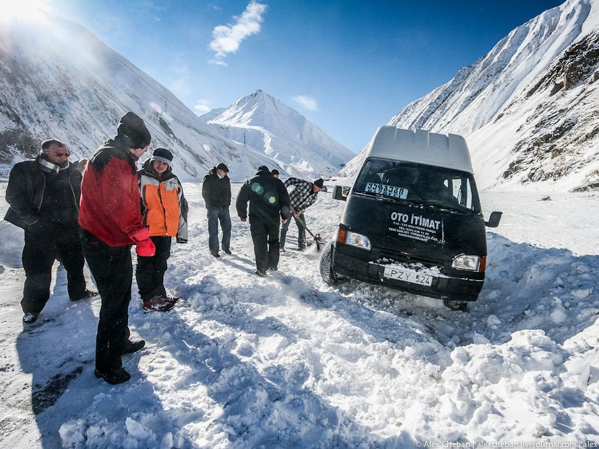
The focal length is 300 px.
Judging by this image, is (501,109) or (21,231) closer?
(21,231)

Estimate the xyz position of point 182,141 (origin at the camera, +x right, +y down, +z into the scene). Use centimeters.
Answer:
(-2241, -1604, 5893)

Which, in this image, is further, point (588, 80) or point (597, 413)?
point (588, 80)

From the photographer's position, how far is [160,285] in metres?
3.85

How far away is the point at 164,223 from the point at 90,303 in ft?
4.58

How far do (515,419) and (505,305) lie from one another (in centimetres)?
245

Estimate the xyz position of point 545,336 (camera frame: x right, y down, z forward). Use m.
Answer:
(2.22, 1.01, 2.61)

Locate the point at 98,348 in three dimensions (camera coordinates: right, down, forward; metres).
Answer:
(-1.58, 0.98, 2.44)

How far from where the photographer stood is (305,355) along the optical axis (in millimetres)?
2759

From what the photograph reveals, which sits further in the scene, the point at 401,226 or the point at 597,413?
the point at 401,226

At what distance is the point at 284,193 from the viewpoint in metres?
5.12

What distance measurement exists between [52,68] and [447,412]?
5114 cm

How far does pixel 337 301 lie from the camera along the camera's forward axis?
399 centimetres

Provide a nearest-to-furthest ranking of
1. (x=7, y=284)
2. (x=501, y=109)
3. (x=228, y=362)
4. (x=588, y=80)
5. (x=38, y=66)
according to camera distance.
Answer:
(x=228, y=362) → (x=7, y=284) → (x=588, y=80) → (x=38, y=66) → (x=501, y=109)

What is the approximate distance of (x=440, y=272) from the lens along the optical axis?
339 centimetres

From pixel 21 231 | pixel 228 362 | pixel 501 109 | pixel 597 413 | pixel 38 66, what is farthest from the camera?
pixel 501 109

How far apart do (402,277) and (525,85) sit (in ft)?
224

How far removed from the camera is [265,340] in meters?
3.05

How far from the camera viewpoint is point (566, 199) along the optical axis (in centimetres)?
1063

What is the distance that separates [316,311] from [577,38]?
79314 millimetres

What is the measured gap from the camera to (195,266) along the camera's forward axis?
521cm

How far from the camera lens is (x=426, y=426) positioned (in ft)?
6.49

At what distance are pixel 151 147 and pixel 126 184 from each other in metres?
48.6
